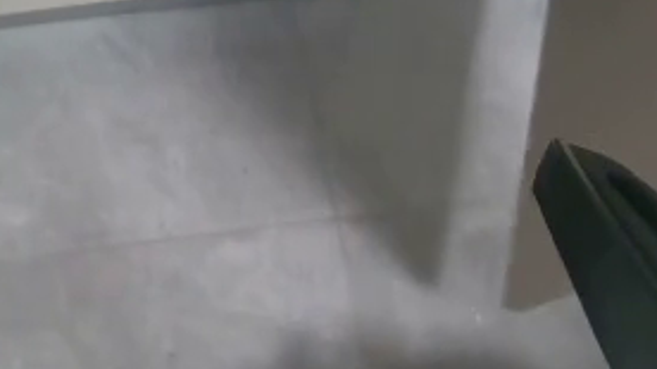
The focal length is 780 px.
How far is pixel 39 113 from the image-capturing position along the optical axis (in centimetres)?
79.8

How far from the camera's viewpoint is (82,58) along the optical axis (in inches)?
32.50

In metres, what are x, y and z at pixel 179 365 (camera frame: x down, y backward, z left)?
(0.177, -0.753, 0.147)

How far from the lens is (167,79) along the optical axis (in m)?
0.840

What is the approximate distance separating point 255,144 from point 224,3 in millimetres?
171

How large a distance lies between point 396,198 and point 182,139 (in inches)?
9.26

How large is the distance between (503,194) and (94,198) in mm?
433

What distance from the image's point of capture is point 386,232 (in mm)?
837

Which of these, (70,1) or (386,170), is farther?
(386,170)

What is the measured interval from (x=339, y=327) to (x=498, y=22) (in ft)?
1.307

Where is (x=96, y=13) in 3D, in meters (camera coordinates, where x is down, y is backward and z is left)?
(-0.189, -0.837, 0.255)

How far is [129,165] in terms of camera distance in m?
0.803

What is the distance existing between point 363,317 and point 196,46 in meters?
0.343

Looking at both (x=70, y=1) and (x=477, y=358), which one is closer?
(x=70, y=1)

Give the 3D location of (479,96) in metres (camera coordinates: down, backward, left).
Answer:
(-0.097, -0.904, -0.161)

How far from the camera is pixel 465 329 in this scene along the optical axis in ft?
2.694

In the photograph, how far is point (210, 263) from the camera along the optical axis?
31.07 inches

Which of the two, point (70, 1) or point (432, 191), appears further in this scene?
point (432, 191)

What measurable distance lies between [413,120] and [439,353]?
9.88 inches

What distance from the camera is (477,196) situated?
867 mm

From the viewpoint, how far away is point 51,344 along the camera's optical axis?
73.2cm
